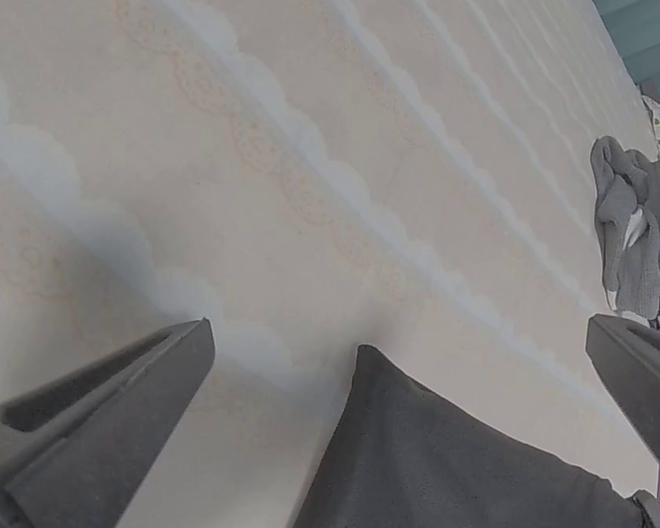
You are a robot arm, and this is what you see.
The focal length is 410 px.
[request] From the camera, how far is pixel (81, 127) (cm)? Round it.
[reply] 11 centimetres
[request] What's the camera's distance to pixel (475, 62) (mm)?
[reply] 259 millimetres
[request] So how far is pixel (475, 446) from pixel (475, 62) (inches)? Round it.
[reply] 10 inches
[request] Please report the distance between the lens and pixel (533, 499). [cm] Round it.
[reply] 21 centimetres
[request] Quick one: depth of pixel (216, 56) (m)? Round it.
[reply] 0.13 metres
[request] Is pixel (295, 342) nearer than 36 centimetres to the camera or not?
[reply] yes
